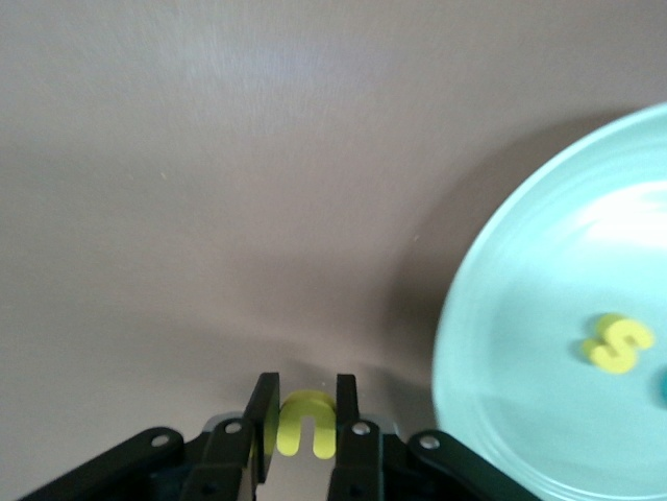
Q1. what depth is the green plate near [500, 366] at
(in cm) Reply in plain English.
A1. The camera is 18 cm from the green plate near [500, 366].

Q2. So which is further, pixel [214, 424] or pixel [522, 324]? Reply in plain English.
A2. Pixel [522, 324] lies farther out.

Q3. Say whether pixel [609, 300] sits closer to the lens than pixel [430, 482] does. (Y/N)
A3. N.

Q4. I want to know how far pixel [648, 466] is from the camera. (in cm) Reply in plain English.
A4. That's 18 cm.

